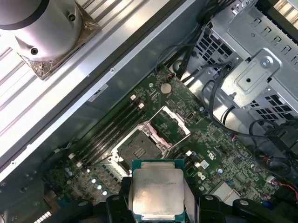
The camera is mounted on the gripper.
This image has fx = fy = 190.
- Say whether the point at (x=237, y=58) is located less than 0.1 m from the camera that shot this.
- No
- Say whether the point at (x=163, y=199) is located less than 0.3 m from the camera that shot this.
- Yes
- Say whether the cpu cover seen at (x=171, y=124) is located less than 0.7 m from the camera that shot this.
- Yes
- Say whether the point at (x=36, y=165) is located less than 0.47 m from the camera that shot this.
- Yes
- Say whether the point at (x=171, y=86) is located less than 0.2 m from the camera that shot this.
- No
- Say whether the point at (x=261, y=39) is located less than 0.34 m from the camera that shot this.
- Yes
